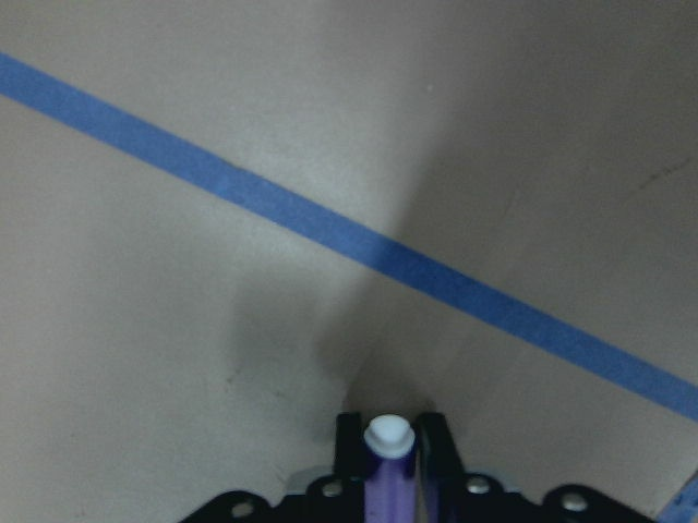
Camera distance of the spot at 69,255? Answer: Depth: 14.3 cm.
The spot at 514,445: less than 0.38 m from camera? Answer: Yes
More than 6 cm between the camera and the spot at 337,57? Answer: Yes
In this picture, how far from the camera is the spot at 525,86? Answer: I'd estimate 12.4 cm.
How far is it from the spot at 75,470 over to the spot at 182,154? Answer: Roughly 11.3 cm in a straight line.
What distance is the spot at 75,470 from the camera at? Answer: Maybe 16.7 cm.
